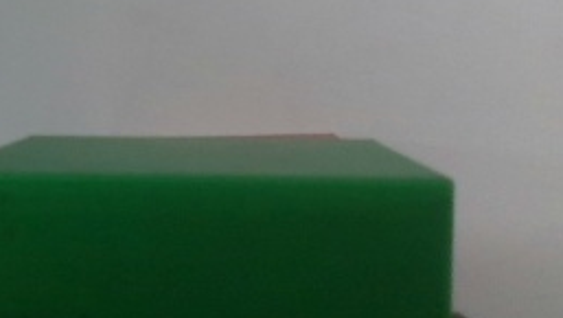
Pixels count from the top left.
Does the spot at pixel (261, 148) sit beyond the 7 centimetres mark from the camera?

Yes

Distance, the spot at pixel (71, 244) to the spot at pixel (334, 84), in cm?

Around 13 centimetres

Could you check which is nearer to the camera, the spot at pixel (143, 180) or the spot at pixel (334, 84)?

The spot at pixel (143, 180)

